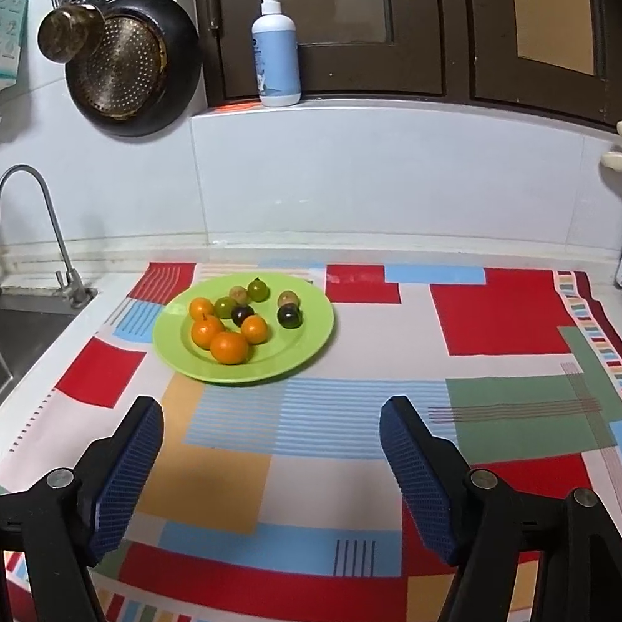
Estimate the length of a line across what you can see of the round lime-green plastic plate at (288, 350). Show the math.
Physical size ≈ 21.5 cm
Edges: (154, 344), (333, 312)
Size in the image = sqrt((333 - 154)^2 + (344 - 312)^2) = 182 px
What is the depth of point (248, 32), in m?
0.470
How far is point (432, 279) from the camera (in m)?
0.518
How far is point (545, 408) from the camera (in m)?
0.308
